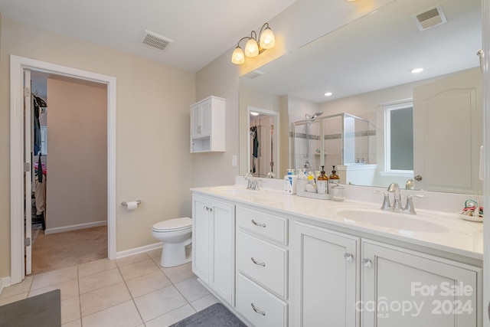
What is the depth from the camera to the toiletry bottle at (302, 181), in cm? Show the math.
Edge pixels: (300, 171), (300, 194)
True span parallel to the image plane ≈ 18.8 cm
Span in the image = 194 - 171 = 23 px
Focal length ≈ 220 px
Distance from the camera = focal length · true span / span in the image = 220 · 18.8 / 23 = 179.8 cm
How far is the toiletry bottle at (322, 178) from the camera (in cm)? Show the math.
Edge pixels: (322, 165), (322, 194)
True span parallel to the image plane ≈ 20.9 cm
Span in the image = 194 - 165 = 29 px
Distance from the camera = focal length · true span / span in the image = 220 · 20.9 / 29 = 158.6 cm
